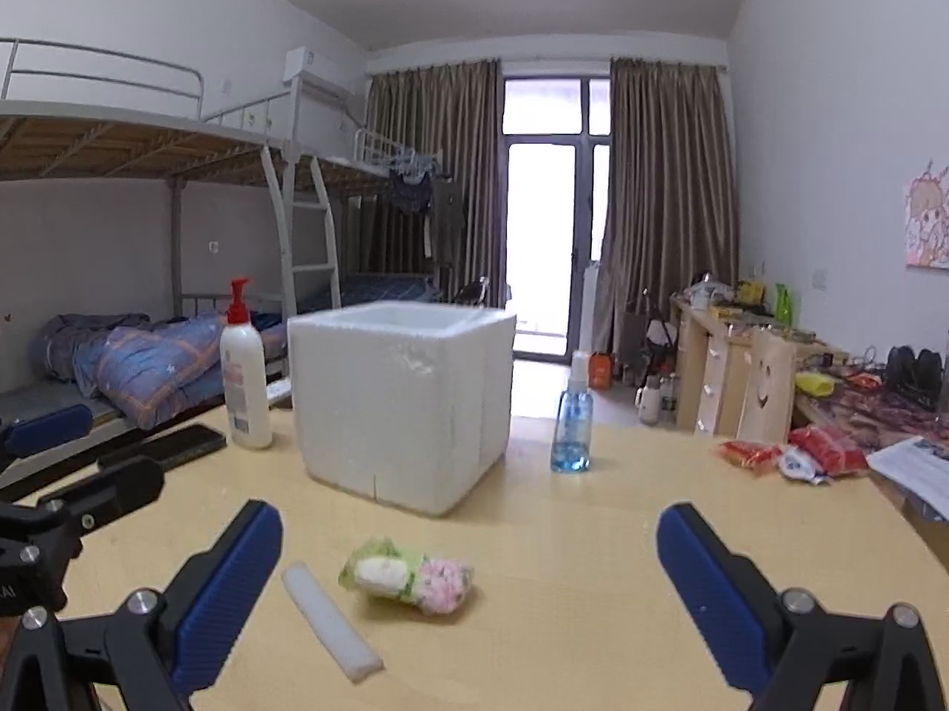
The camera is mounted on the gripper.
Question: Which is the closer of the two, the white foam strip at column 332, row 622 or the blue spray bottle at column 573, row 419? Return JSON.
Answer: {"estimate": "white foam strip"}

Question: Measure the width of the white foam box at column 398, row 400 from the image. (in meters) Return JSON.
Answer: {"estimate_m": 0.226}

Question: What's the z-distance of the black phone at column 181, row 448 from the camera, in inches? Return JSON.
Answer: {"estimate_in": 17.4}

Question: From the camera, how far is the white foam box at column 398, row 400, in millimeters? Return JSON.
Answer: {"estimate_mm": 365}

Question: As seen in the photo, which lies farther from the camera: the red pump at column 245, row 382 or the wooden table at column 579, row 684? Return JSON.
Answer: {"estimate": "red pump"}

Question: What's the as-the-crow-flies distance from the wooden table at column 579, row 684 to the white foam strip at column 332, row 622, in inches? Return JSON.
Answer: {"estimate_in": 6.1}

